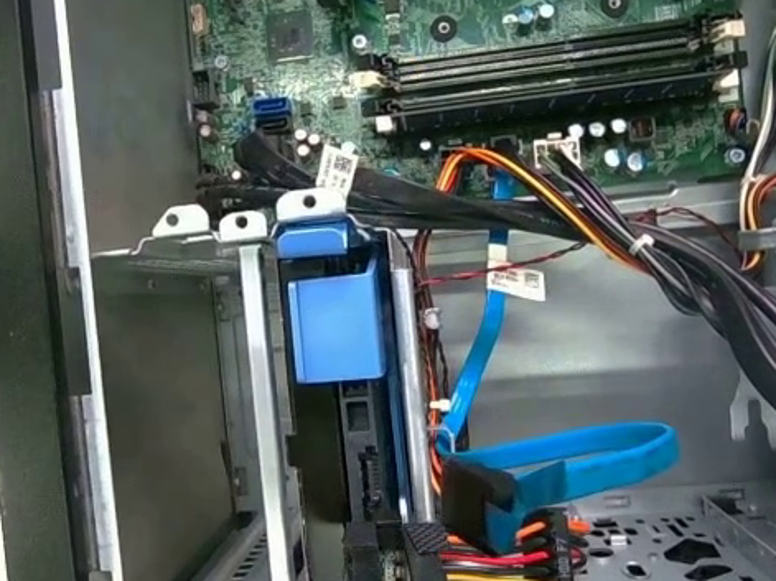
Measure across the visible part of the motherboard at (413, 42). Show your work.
True size ≈ 24.4 cm
Opposite edges: (191, 42), (737, 42)
Size in pixels = 737 − 191 = 546 px
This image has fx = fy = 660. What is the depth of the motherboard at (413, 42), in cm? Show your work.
Distance = focal length × true size / size in pixels = 660 × 24.4 / 546 = 29.5 cm
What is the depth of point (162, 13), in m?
0.283
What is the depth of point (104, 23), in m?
0.222
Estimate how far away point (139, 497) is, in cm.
21.6
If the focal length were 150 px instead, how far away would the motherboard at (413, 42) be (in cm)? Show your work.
Distance = focal length × true size / size in pixels = 150 × 24.4 / 546 = 6.7 cm
